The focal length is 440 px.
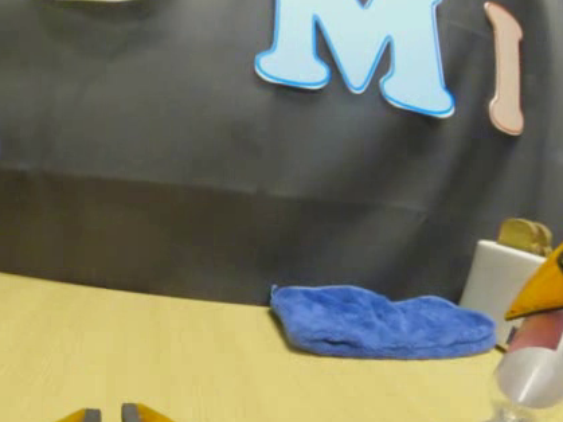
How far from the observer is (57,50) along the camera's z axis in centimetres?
52.5

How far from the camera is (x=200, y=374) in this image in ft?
1.335

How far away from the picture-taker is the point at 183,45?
23.53 inches

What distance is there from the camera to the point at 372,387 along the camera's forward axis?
449mm

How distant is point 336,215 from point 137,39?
1.429 feet

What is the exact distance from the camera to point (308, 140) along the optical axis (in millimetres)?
675

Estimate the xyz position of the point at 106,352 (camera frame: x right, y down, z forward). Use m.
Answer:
(-0.173, 0.171, 0.398)

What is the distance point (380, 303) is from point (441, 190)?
25.4cm

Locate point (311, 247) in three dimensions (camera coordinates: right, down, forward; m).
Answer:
(0.050, 0.066, 0.698)

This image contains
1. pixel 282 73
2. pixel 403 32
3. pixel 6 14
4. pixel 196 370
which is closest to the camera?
pixel 196 370

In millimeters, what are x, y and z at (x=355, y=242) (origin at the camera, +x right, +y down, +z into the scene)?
(127, 57, 721)

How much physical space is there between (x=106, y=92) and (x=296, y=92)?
29.2cm

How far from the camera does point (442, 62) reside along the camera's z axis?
0.743 meters

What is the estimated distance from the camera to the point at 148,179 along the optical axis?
59.6cm

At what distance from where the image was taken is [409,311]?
2.256ft

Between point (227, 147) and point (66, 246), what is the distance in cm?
29.8

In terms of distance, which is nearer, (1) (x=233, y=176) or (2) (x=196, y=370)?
(2) (x=196, y=370)

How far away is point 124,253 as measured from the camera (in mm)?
607

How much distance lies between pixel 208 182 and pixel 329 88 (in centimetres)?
26.8

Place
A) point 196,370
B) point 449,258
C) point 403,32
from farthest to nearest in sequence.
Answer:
point 449,258 → point 403,32 → point 196,370

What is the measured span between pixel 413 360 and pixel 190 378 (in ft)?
1.062

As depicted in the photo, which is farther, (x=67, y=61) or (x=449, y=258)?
(x=449, y=258)

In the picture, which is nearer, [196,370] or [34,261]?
[196,370]
